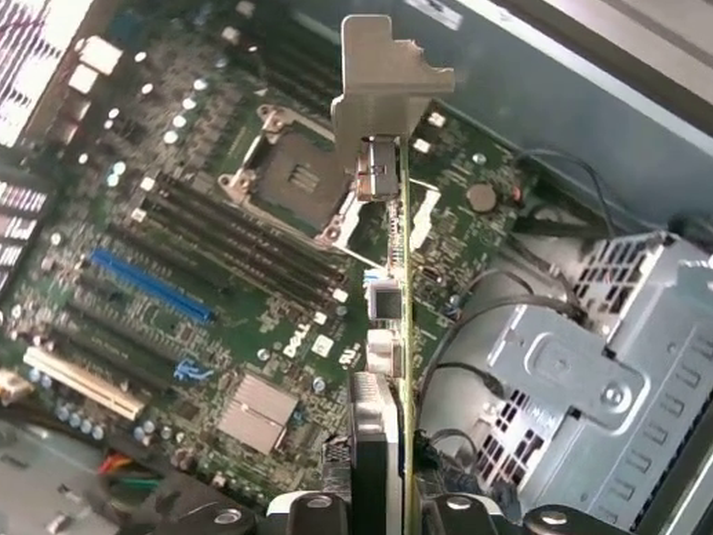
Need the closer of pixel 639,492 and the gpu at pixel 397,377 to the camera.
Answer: the gpu at pixel 397,377
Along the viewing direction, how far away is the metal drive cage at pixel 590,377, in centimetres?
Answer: 30.7 centimetres
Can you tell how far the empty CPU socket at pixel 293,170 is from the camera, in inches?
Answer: 15.0 inches
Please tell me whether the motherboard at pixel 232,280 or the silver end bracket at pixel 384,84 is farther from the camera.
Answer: the motherboard
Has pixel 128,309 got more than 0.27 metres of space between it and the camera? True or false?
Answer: true
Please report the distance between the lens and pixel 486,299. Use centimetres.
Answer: 39.1 centimetres
